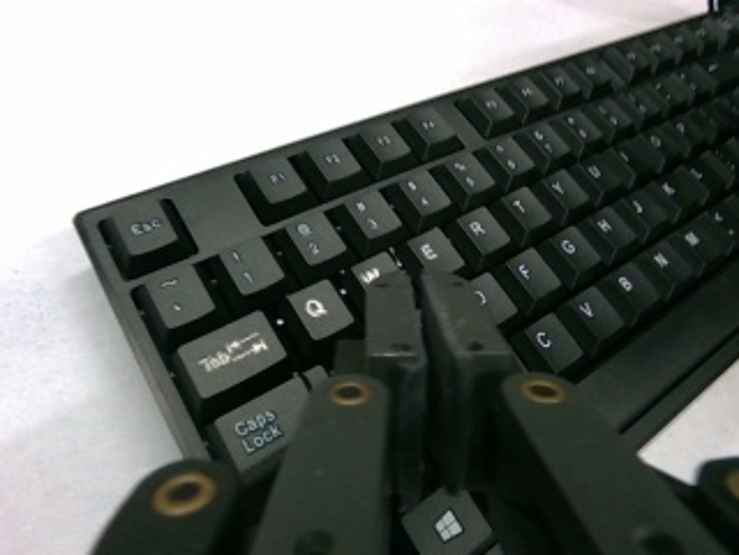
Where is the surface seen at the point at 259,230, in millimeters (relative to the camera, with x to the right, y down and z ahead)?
(-30, -13, 138)

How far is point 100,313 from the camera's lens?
0.137m

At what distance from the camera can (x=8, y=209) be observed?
0.479ft

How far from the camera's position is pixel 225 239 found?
135 mm

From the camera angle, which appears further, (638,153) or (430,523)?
(638,153)

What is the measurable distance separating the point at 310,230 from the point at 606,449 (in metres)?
0.097

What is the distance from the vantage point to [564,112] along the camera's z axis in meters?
0.194

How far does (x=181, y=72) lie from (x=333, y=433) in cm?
17.2

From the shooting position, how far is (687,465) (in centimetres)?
14.7

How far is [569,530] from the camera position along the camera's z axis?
5.0 centimetres

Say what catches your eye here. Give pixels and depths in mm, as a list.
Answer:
- keyboard (580,174): 174 mm

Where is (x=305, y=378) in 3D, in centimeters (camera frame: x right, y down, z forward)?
(-1.5, 2.4, 12.0)

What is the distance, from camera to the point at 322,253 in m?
0.134

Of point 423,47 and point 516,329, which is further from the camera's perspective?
point 423,47

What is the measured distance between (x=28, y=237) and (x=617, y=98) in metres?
0.213

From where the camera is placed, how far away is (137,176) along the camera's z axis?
0.527 ft

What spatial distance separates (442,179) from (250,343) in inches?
3.21

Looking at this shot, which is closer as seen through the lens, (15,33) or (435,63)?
(15,33)
